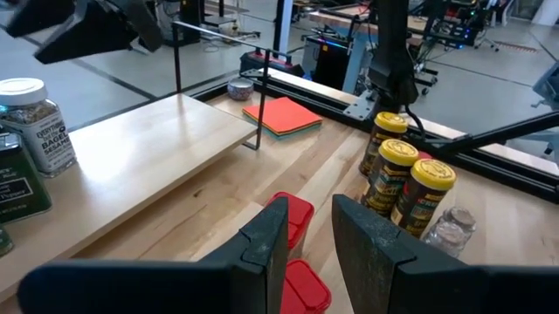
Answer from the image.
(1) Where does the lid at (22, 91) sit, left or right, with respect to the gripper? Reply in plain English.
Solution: My answer: left.
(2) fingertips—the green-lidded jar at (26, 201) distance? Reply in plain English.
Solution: The gap is 12.7 inches.
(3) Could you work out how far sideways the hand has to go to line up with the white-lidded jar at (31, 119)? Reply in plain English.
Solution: Something like 11.3 inches to the left.
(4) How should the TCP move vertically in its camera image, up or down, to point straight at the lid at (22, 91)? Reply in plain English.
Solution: Up, in its own frame.
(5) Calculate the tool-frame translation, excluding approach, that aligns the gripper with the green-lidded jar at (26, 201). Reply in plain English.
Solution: Move 10.7 inches to the left and 3.3 inches down.
